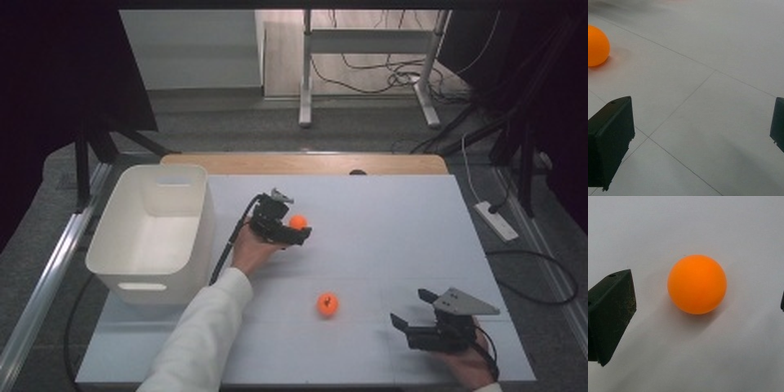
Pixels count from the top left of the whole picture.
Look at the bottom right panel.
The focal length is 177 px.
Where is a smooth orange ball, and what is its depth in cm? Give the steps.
Pixel: (697, 284)
Opposite edges: (667, 284), (727, 284)
Size in the image = 727 − 667 = 60 px
Actual size ≈ 3.9 cm
Distance = focal length × actual size ÷ size in the image = 177 × 3.9 ÷ 60 = 11.5 cm
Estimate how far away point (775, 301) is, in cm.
14.5
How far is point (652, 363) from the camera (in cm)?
11.7
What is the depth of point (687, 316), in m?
0.133
